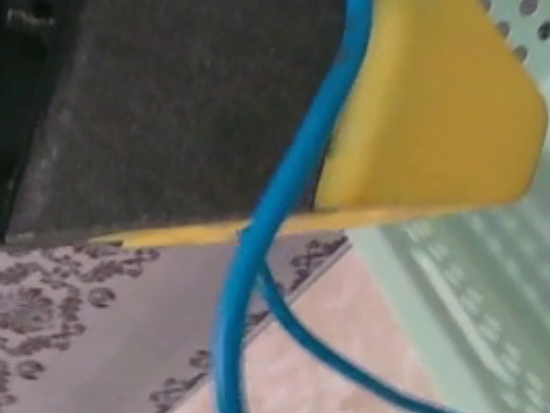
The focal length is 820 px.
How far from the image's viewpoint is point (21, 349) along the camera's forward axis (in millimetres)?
441

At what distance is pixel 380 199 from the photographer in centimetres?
9.9

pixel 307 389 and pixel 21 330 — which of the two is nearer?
pixel 307 389

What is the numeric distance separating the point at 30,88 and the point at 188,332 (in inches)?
14.91

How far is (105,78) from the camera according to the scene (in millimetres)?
92

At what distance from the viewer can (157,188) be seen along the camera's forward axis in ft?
0.309

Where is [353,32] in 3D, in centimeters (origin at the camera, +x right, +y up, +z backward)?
(0.9, 1.9, -9.3)

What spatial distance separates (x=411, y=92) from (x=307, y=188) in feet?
0.057

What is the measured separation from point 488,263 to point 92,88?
0.867 ft

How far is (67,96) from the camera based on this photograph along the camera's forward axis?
92mm

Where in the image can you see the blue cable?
(228, 372)

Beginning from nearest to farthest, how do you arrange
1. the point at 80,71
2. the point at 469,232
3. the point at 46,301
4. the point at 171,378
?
the point at 80,71 → the point at 469,232 → the point at 46,301 → the point at 171,378

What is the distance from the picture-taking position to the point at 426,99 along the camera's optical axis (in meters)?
0.101

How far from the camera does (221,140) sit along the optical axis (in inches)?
3.75

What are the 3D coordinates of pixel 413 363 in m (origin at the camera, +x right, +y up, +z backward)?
(0.056, -0.064, -0.329)

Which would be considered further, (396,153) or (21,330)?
(21,330)

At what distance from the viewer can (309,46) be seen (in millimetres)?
97

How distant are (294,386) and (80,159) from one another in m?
0.290
